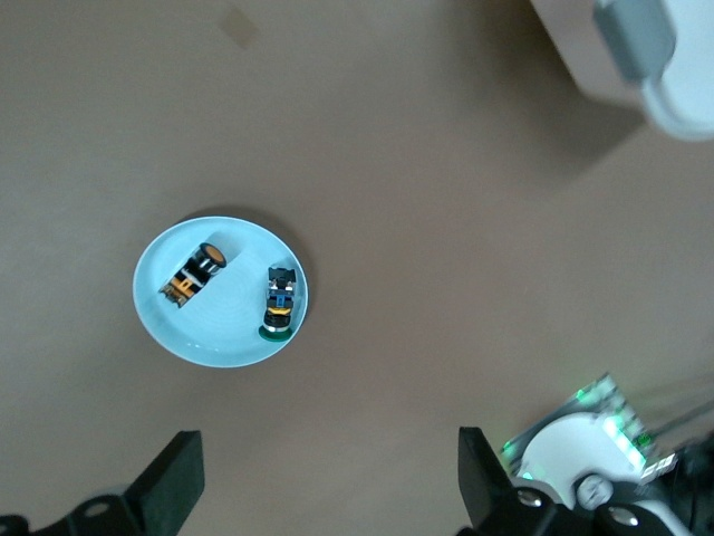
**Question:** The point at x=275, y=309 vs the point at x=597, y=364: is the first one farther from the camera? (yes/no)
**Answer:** No.

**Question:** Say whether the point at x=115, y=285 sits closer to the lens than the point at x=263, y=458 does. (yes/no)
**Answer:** Yes.

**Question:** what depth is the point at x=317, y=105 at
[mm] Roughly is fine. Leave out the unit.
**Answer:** 427

